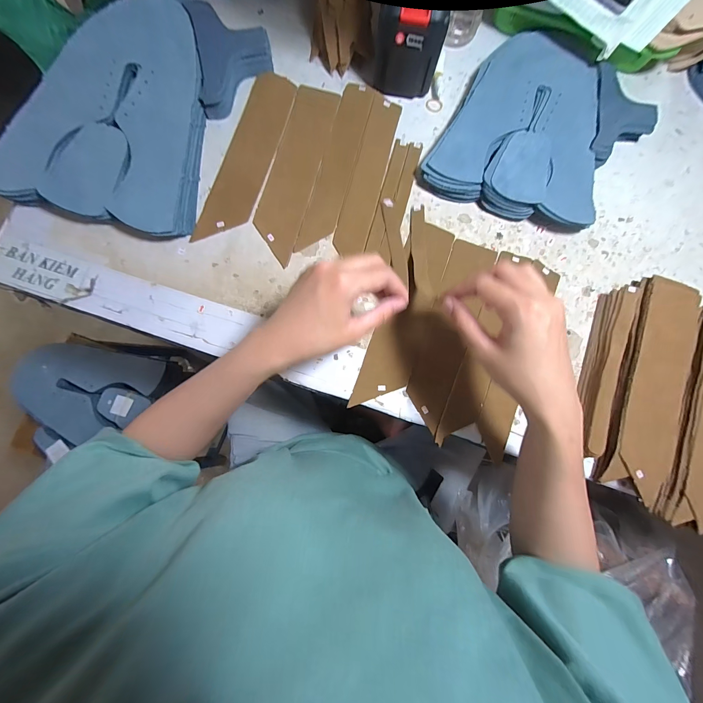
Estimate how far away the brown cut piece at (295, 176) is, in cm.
38.5
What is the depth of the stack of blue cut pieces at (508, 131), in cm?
39.0
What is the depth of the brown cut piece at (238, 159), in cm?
38.4
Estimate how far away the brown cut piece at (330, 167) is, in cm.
38.8
